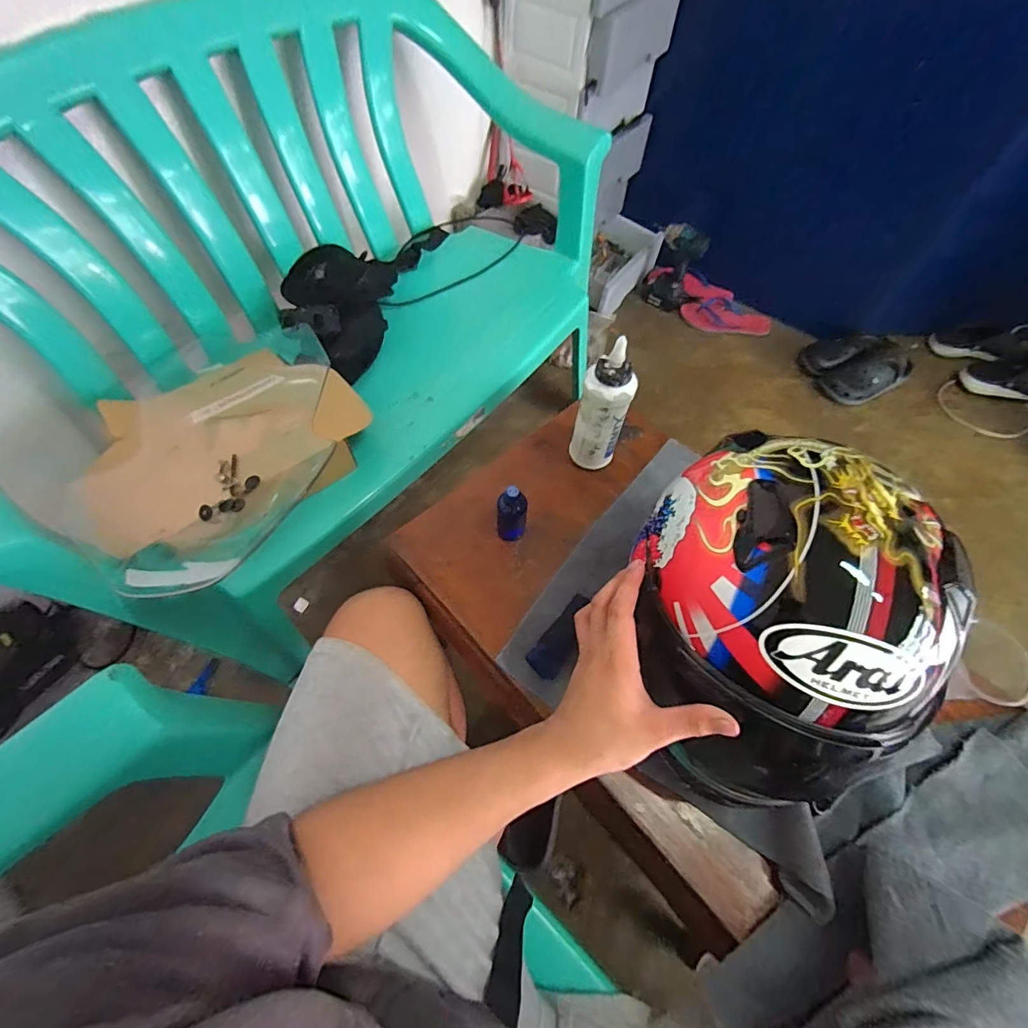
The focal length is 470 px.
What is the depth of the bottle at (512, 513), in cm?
57.5
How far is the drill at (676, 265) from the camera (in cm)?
143.8
